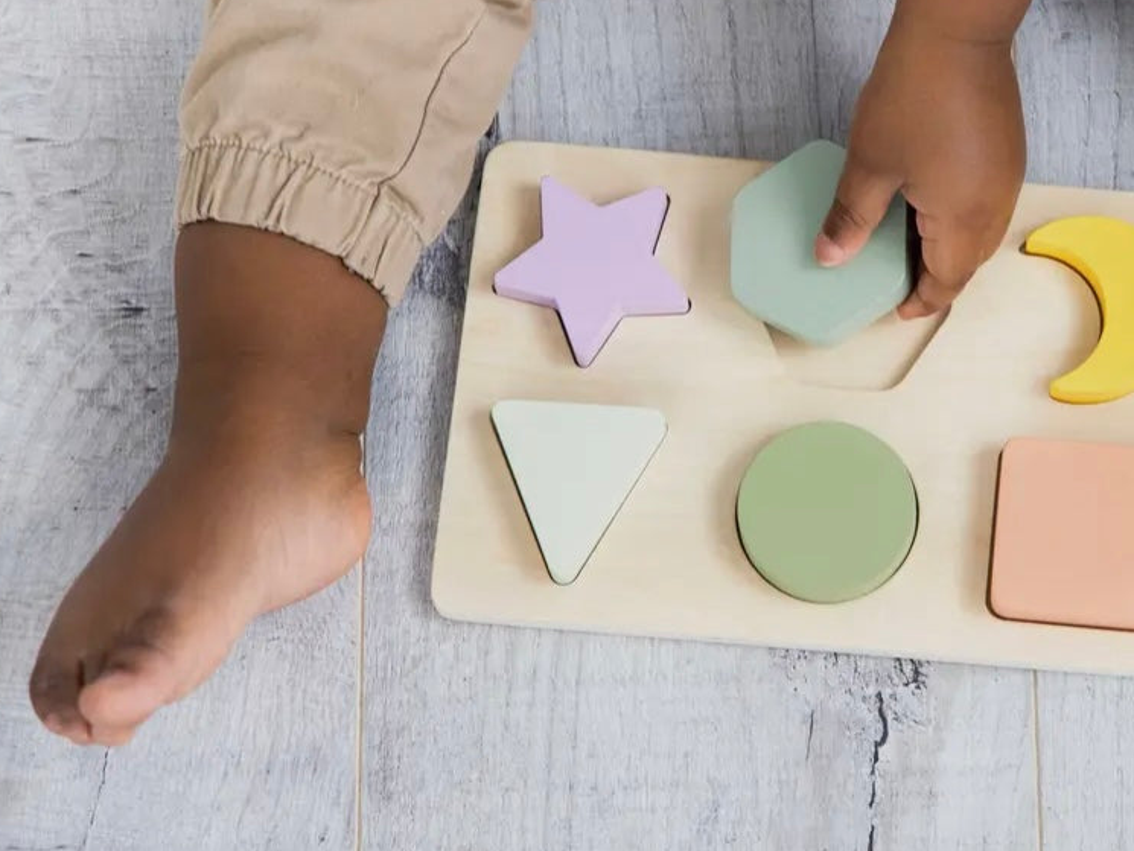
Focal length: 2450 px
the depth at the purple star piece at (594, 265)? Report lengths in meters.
0.875 metres
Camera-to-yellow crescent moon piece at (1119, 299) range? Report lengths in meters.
0.874 metres
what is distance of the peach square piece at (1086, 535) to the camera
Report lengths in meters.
0.853 metres
